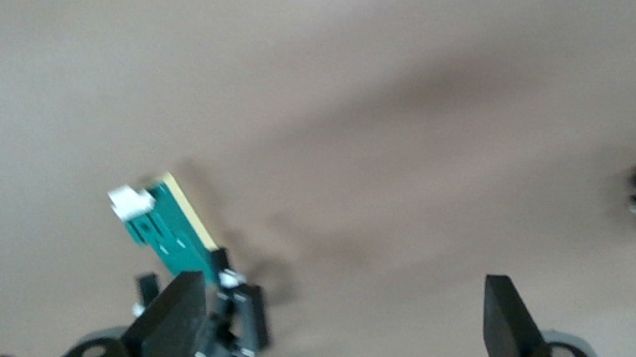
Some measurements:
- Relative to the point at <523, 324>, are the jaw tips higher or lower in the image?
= higher
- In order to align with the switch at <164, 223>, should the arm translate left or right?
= left
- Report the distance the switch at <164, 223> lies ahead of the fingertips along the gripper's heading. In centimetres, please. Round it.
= 29
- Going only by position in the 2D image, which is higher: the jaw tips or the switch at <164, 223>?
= the switch at <164, 223>
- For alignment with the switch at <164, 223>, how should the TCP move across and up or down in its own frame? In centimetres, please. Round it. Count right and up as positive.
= [-20, -8]
